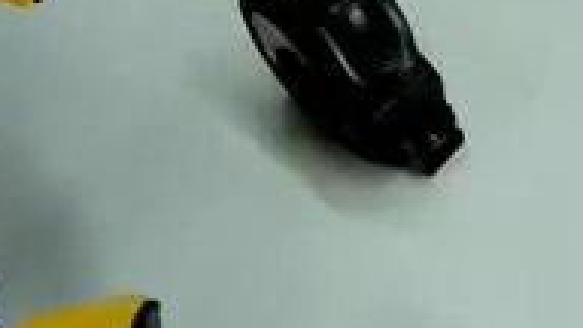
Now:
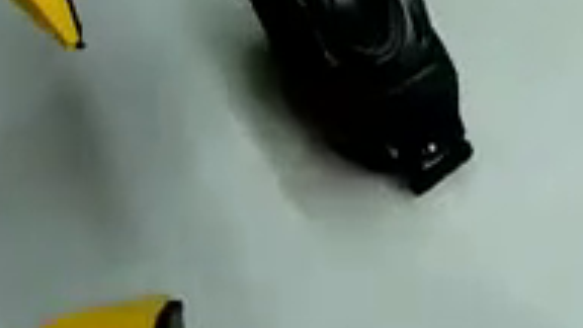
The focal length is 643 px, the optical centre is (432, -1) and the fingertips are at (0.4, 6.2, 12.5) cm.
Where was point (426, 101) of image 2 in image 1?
[421, 102]
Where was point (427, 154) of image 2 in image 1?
[431, 141]
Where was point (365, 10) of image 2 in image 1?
[375, 34]
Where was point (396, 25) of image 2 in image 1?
[397, 46]
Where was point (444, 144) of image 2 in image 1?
[442, 132]
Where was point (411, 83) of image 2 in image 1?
[407, 92]
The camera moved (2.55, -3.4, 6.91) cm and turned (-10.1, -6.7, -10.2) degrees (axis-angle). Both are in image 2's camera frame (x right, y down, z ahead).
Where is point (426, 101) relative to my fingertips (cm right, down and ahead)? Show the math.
In image 1: (421, 102)
Lens distortion: small
With the camera's turn undone = (421, 102) rotated by (10.1, 6.7, 10.2) degrees = (488, -8)
Shift in y = -8 − 101 = -109 px
Pixels from centre = -8 − (-1) = -7 px
Depth = (focal length × move down − pixels from centre × move ahead) ÷ shift = (643 × (-3.4) − (-7) × 6.91) ÷ (-109) = (-2186.2 − (-48.37)) ÷ (-109) = -2137.83 ÷ (-109) = 19.6 cm
Right of the camera = (x − centre x) × depth ÷ focal length = (426 − 432) × 19.6 ÷ 643 = -0.2 cm
Down from the camera = (y − centre y) × depth ÷ focal length = (101 − (-1)) × 19.6 ÷ 643 = 3.1 cm
From the fingertips = (right, down, depth) − fingertips = (-0.2, 3.1, 19.6) − (0.4, 6.2, 12.5) = (-0.6, -3.1, 7.1) cm
Between the fingers? no
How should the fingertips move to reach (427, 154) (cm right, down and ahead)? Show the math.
In image 1: (431, 141)
Lens distortion: small
With the camera's turn undone = (431, 141) rotated by (10.1, 6.7, 10.2) degrees = (491, 31)
Shift in y = 31 − 154 = -123 px
Pixels from centre = 31 − (-1) = 32 px
Depth = (focal length × move down − pixels from centre × move ahead) ÷ shift = (643 × (-3.4) − 32 × 6.91) ÷ (-123) = (-2186.2 − 221.12) ÷ (-123) = -2407.32 ÷ (-123) = 19.6 cm
Right of the camera = (x − centre x) × depth ÷ focal length = (427 − 432) × 19.6 ÷ 643 = -0.2 cm
Down from the camera = (y − centre y) × depth ÷ focal length = (154 − (-1)) × 19.6 ÷ 643 = 4.7 cm
From the fingertips = (right, down, depth) − fingertips = (-0.2, 4.7, 19.6) − (0.4, 6.2, 12.5) = (-0.6, -1.5, 7.1) cm
Between the fingers? no
